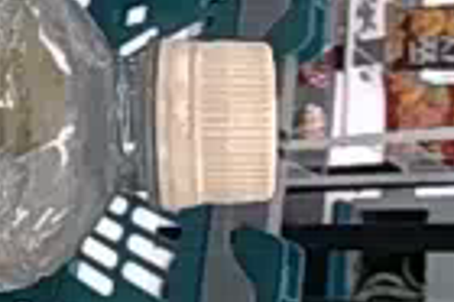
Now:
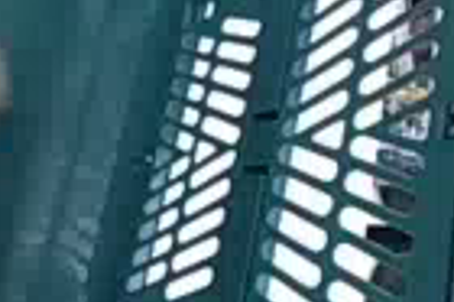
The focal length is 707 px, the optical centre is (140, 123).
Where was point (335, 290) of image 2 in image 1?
[128, 269]
